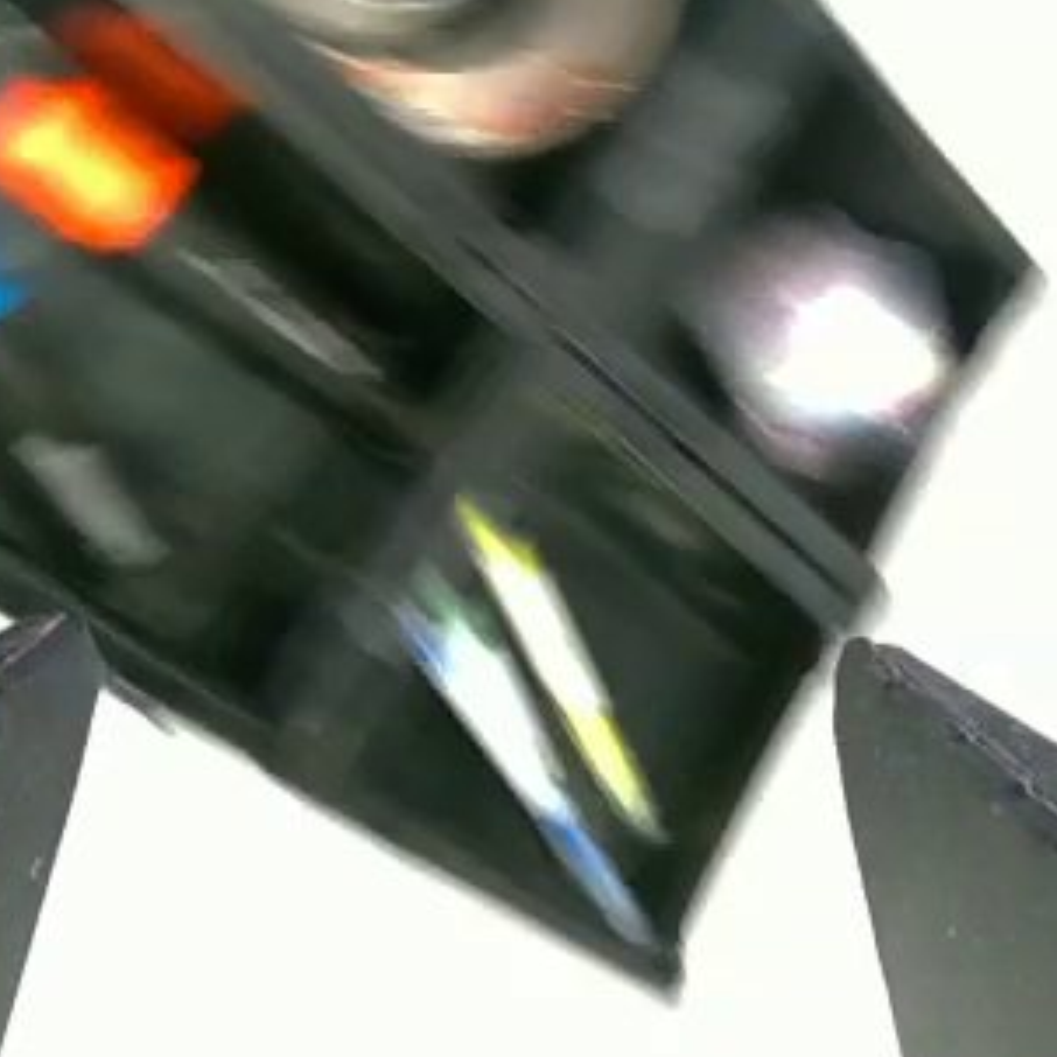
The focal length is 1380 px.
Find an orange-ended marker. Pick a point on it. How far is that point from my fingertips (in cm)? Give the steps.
Where the fingertips would meet: pixel (454, 660), depth: about 14.9 cm
Orange-ended marker: pixel (96, 176), depth: about 32.6 cm
Forward = object depth - fingertip depth = 32.6 - 14.9 = 17.7 cm
Right of the fingertips: about -9.3 cm
Down from the fingertips: about -9.5 cm
Straight-line distance = sqrt(forward^2 + right^2 + down^2) = sqrt(17.7^2 + (-9.3)^2 + (-9.5)^2) = 22.1 cm
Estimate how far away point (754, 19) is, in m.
0.364
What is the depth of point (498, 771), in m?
0.404
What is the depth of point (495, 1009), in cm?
43.8
